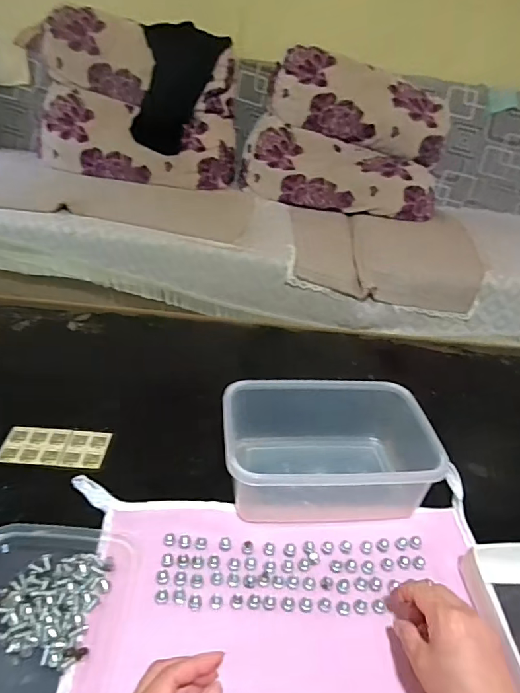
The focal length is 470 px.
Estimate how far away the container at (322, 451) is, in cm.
57.4
